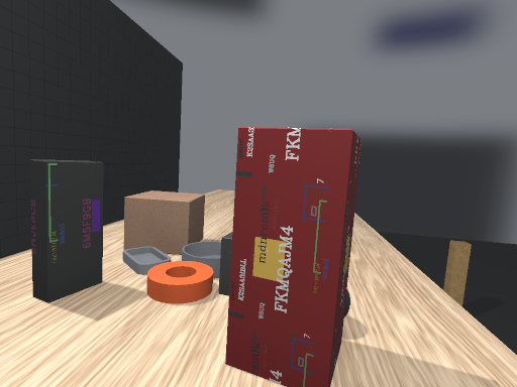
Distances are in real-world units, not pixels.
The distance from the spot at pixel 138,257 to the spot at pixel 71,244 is 116 millimetres.
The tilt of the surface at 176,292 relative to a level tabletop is 90 deg.
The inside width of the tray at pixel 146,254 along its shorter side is 34 millimetres.
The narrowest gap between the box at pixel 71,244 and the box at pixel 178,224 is 100 millimetres.
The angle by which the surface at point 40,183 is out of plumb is 0 deg.
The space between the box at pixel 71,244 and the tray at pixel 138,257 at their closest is 39 millimetres.
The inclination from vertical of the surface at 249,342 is 0 deg.
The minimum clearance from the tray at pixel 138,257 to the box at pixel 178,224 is 9 millimetres.
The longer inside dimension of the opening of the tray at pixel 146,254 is 61 millimetres.
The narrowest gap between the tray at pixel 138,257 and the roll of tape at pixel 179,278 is 21 millimetres.
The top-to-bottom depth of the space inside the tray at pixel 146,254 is 8 millimetres.
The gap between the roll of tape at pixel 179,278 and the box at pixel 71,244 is 51 millimetres.
